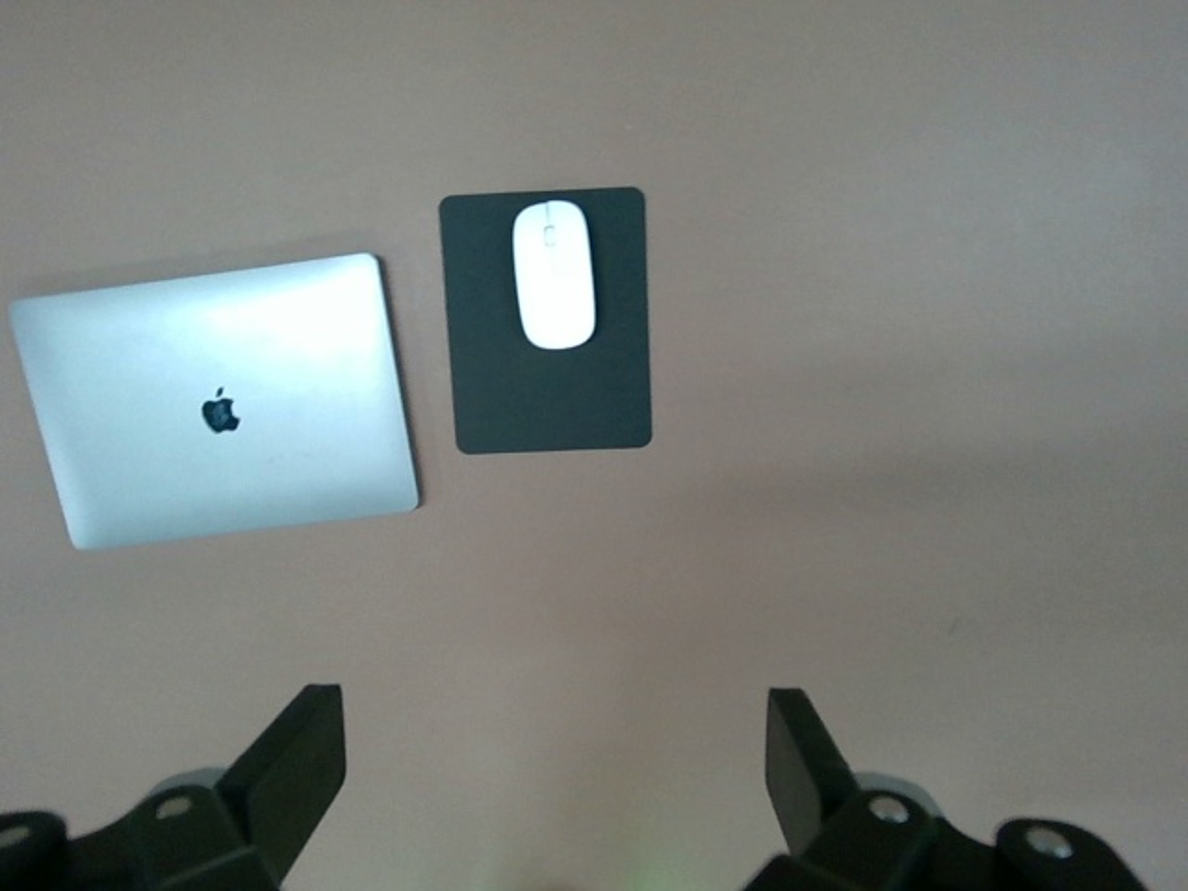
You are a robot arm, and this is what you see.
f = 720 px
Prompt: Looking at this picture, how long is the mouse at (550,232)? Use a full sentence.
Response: Physically, the mouse at (550,232) is about 11.4 cm in length.

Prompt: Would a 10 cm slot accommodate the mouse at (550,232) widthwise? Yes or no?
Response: Yes

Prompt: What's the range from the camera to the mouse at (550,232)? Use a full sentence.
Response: The mouse at (550,232) is at a depth of 55.2 cm.

